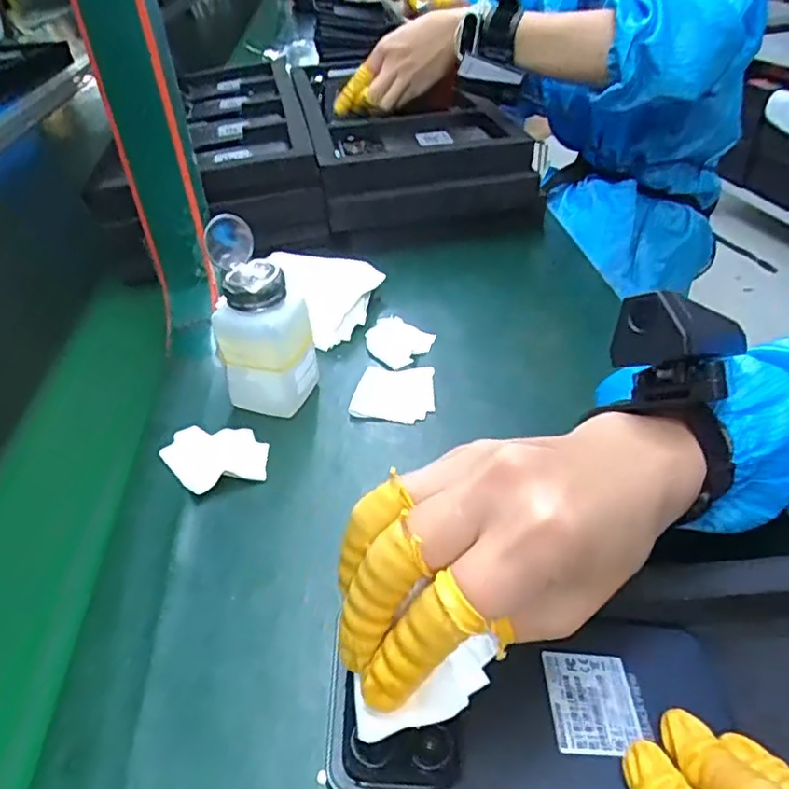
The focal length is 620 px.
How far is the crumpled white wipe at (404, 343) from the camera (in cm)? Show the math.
Edge pixels: (370, 328), (424, 354)
Actual size ≈ 5.0 cm
Apparent size = √((424 − 370)² + (354 − 328)²) = 60 px
Depth = focal length × actual size / apparent size = 620 × 5.0 / 60 = 51.7 cm
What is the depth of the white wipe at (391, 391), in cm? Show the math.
Edge pixels: (350, 400), (434, 399)
Actual size ≈ 6.2 cm
Apparent size = √((434 − 350)² + (400 − 399)²) = 84 px
Depth = focal length × actual size / apparent size = 620 × 6.2 / 84 = 45.8 cm
